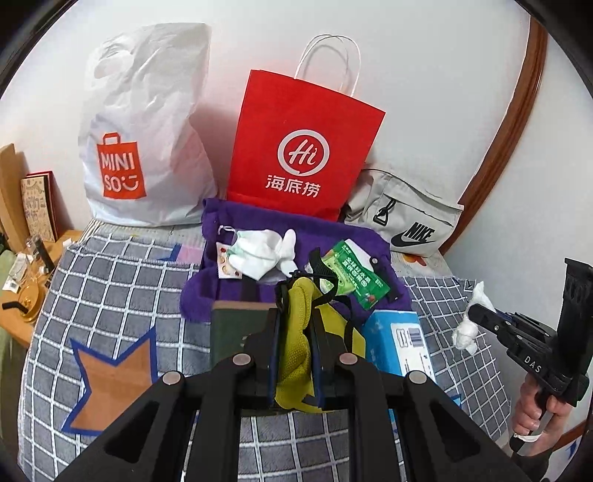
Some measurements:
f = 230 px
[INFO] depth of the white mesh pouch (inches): Can't see any white mesh pouch.
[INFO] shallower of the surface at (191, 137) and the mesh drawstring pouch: No mesh drawstring pouch in view.
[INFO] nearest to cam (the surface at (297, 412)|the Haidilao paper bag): surface at (297, 412)
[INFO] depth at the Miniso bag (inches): 7.8
